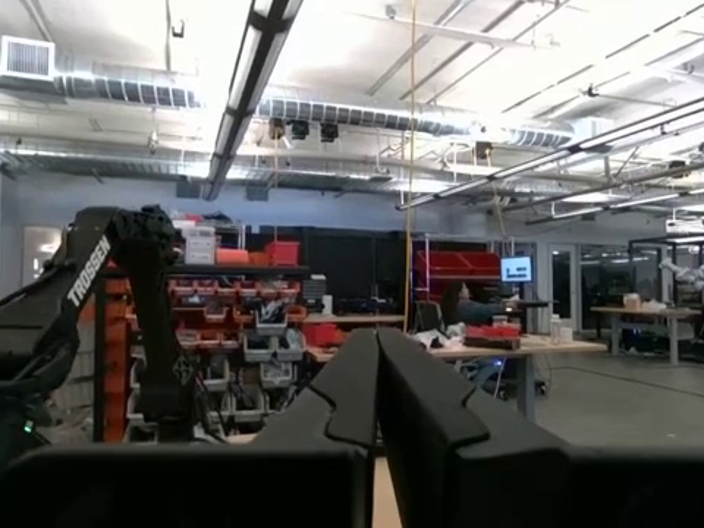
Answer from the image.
In this photo, of the spot at column 91, row 81 and the spot at column 277, row 358, the one closer to the camera is the spot at column 277, row 358.
How much farther the spot at column 477, row 109 is than the spot at column 565, row 57 from the camera: 0.69 m.
Along the camera's viewing axis, the spot at column 465, row 90 is 3.98 m out.
From the spot at column 62, row 184 to the spot at column 565, row 57 it is 4.64 m.
From the camera's viewpoint, the closer of the spot at column 62, row 184 and the spot at column 203, row 239 is the spot at column 203, row 239.
